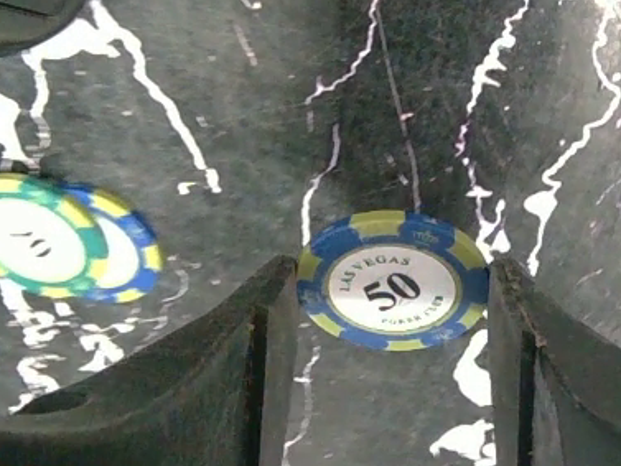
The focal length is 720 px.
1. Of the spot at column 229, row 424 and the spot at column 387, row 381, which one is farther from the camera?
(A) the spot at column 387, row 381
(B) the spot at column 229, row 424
(A) the spot at column 387, row 381
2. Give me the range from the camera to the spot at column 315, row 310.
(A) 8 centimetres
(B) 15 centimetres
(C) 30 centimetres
(B) 15 centimetres
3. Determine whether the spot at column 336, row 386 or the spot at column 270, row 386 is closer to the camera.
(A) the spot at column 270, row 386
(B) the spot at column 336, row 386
(A) the spot at column 270, row 386
